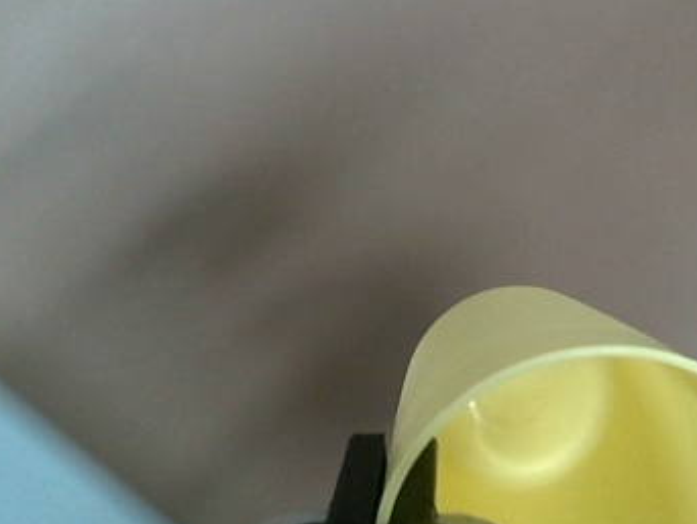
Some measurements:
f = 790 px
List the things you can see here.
Yellow cup, dark gripper fingers, light blue surface, greyish-brown background
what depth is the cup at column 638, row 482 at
roughly 7.4 inches
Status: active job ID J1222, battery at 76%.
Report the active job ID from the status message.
J1222
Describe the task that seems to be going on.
The gripper seems to be grasping or handling a cup by its rim.
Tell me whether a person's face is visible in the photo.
No
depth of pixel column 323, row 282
roughly 12.9 inches
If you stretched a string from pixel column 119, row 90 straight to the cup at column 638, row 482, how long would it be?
roughly 8.4 inches
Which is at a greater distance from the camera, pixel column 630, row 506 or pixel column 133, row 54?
pixel column 133, row 54
